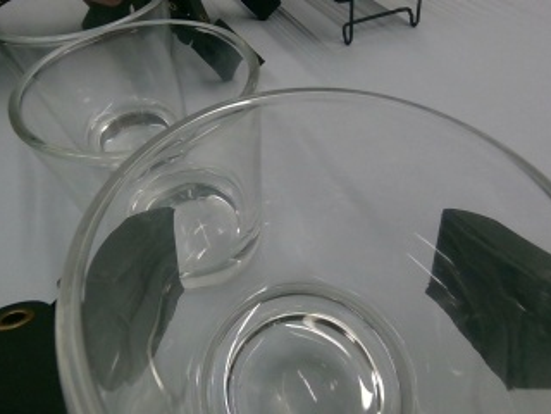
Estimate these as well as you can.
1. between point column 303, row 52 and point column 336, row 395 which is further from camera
point column 303, row 52
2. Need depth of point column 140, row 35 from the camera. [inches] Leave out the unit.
5.9
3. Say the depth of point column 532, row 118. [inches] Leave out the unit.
8.8
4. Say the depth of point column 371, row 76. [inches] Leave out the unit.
10.2
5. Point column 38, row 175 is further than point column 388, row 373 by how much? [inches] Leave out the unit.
4.2
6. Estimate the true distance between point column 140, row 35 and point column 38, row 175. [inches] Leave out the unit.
4.5
